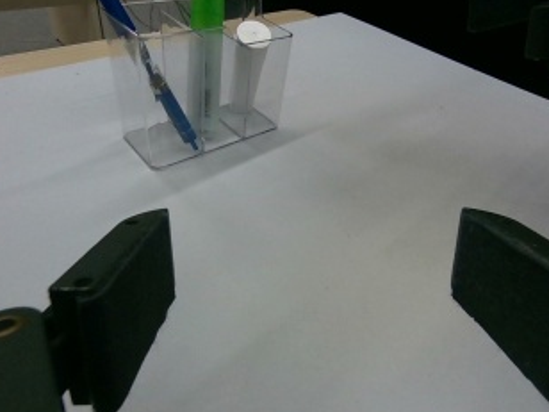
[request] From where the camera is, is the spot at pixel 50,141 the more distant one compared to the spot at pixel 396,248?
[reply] yes
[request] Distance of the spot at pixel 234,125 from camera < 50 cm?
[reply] yes
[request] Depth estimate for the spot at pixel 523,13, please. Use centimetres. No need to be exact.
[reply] 24
